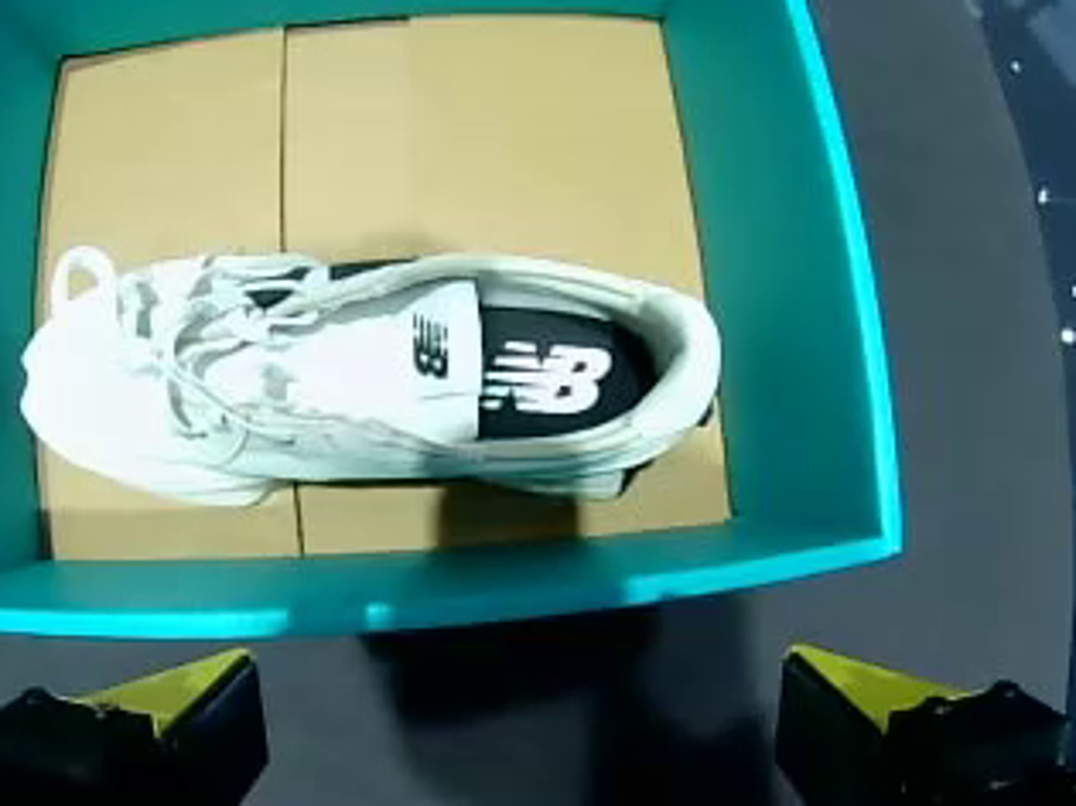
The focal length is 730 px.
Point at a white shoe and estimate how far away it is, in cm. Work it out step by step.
Pixel: (370, 377)
Edge pixels: (370, 482), (373, 263)
Span in pixels = sqrt((373 - 370)^2 + (482 - 263)^2) = 219 px
Actual span ≈ 7.5 cm
Depth = focal length * actual span / span in pixels = 730 * 7.5 / 219 = 25.0 cm
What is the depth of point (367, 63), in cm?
35.0
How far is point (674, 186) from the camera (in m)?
0.365
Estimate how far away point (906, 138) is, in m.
0.400
